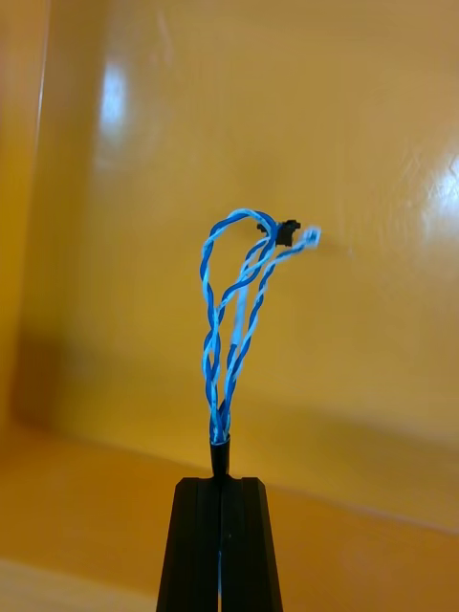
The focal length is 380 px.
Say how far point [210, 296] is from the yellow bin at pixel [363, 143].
Estimated: 8.7 cm.
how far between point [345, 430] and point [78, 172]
About 16.7 cm.
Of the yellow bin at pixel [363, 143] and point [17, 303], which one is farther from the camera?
Point [17, 303] is further away.
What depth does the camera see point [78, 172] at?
About 15.6 cm from the camera.
